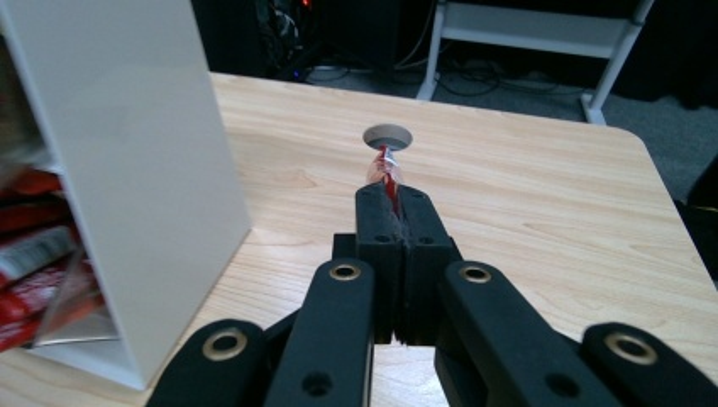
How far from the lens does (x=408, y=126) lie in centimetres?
38.8

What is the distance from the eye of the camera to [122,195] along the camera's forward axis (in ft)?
0.516

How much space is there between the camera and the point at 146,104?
0.161m

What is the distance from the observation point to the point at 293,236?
278 mm

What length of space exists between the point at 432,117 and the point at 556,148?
0.127 m

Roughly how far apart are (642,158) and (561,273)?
0.187 meters

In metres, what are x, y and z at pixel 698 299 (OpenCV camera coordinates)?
(0.222, 0.063, 0.239)

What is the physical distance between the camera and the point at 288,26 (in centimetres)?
177.3

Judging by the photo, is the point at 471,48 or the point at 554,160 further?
the point at 471,48

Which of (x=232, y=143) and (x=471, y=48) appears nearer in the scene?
(x=232, y=143)

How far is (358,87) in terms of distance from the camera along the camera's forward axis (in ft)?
5.716

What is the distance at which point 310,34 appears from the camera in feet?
6.009

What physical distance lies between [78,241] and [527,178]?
0.323m

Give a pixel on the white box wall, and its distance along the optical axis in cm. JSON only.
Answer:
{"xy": [127, 160], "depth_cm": 15.6}

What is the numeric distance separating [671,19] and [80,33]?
7.036 ft

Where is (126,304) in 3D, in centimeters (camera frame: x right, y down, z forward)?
(-10.9, 4.8, 17.2)

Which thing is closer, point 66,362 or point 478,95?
point 66,362

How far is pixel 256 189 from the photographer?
31.6 cm
